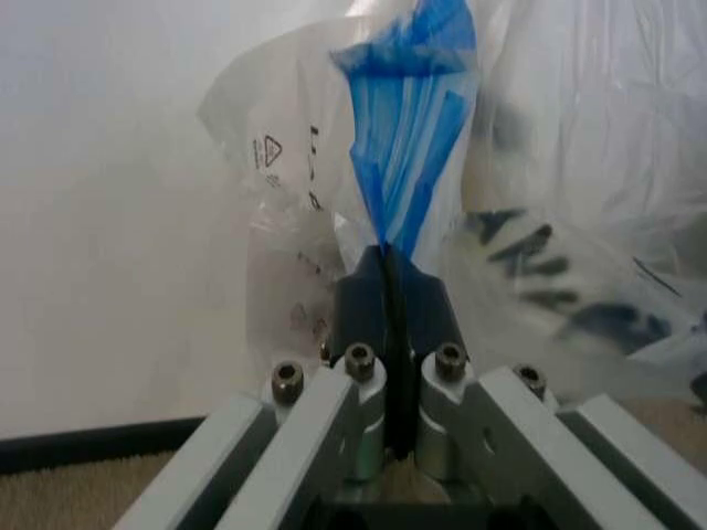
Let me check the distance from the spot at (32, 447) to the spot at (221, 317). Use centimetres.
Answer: The distance is about 28.5 centimetres.
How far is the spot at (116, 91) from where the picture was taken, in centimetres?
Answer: Estimated at 31.7 centimetres.
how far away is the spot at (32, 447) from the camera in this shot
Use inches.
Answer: I'd estimate 18.2 inches.
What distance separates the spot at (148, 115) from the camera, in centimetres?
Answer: It's roughly 33.1 centimetres from the lens.
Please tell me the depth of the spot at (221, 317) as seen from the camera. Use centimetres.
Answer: Its depth is about 44.1 centimetres.
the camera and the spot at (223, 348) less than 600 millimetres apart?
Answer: Yes
